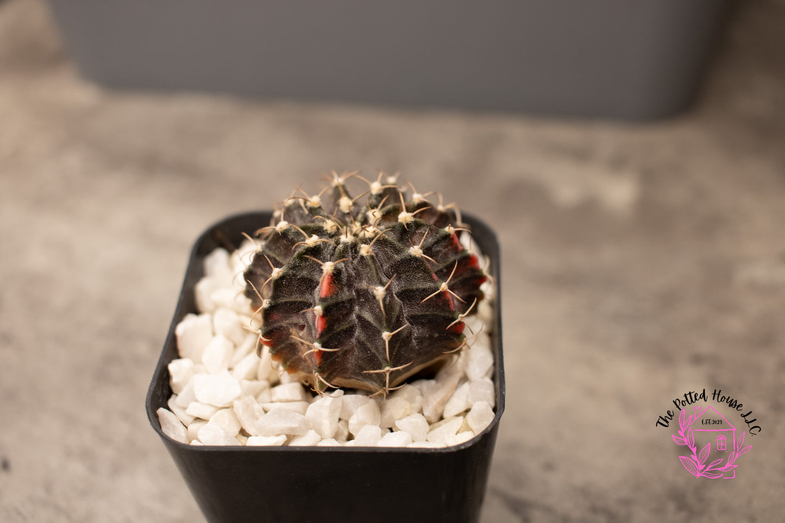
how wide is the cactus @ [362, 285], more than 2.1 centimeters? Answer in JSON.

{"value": true}

